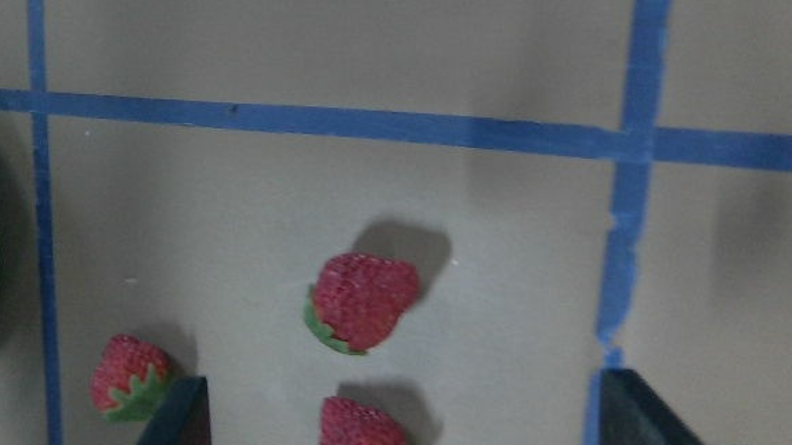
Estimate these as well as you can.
What's the depth to the red strawberry near (133, 373)?
a. 25 centimeters b. 5 centimeters c. 15 centimeters d. 8 centimeters
a
Do we move right or left to line up with the red strawberry near (133, 373)?
a. left b. right
a
